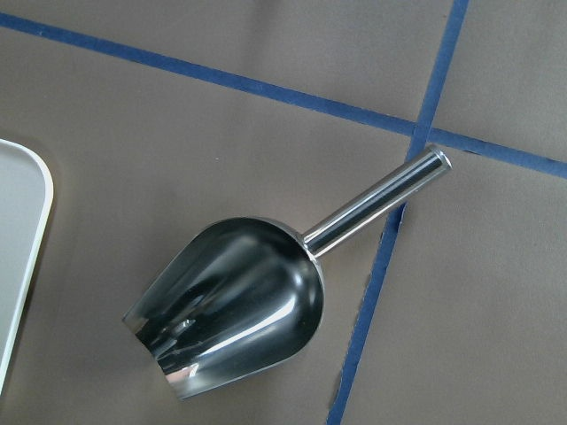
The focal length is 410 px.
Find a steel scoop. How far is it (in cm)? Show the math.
Position in the image: (233, 307)
Endpoints: (156, 359), (441, 152)
Span in the image = √((441 − 156)² + (359 − 152)²) = 352 px
Physical span ≈ 23.6 cm
Distance from the camera = focal length × physical span / span in the image = 410 × 23.6 / 352 = 27.5 cm
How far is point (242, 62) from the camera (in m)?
0.293
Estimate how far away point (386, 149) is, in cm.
28.6
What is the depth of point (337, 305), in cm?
29.2
